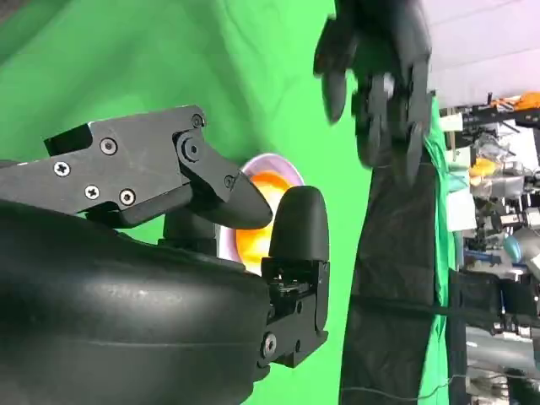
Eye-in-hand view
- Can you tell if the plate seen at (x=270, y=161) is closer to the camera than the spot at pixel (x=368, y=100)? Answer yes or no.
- No
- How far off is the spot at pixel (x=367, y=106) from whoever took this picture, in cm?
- 25.2 centimeters
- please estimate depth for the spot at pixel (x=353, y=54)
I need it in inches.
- 9.5 inches
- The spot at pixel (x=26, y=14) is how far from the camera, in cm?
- 18.4 centimeters
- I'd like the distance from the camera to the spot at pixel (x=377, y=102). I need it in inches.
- 9.9 inches
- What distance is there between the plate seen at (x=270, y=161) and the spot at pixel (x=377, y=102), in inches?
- 4.7 inches
